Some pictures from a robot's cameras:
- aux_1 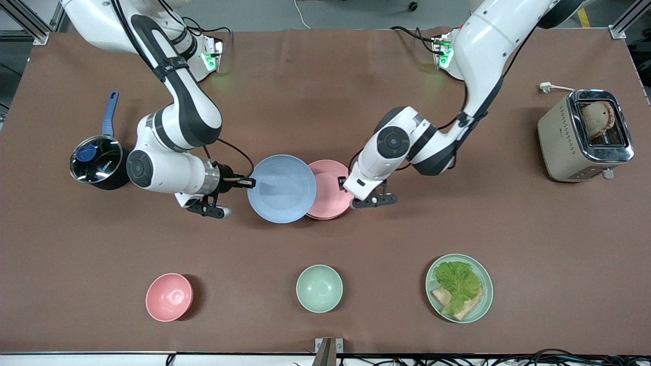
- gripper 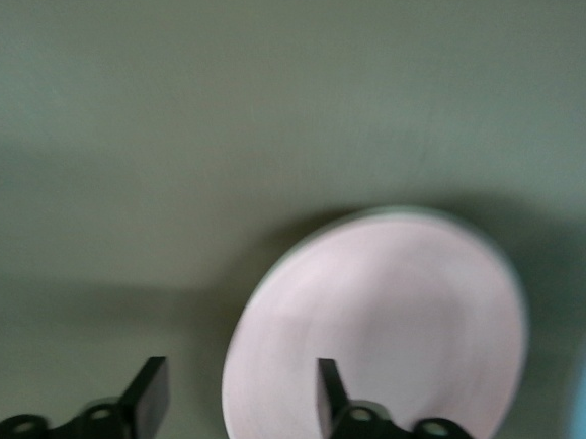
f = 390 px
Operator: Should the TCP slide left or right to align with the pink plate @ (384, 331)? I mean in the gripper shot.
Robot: right
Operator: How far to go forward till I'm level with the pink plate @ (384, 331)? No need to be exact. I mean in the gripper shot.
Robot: about 0.07 m
